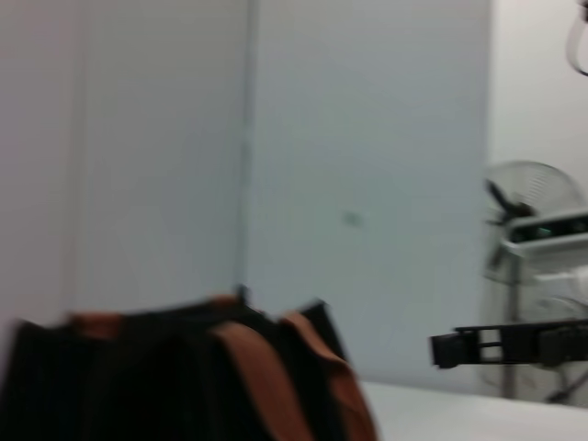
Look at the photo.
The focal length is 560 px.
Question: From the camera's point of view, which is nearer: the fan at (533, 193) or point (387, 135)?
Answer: point (387, 135)

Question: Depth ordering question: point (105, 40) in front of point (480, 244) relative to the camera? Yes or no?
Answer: yes

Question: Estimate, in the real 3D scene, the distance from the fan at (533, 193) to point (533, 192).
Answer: roughly 0.4 cm

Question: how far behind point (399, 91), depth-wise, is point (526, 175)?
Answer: roughly 152.9 cm

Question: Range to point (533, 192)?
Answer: roughly 239.6 cm

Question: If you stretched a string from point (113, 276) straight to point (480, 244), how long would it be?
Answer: roughly 52.8 cm

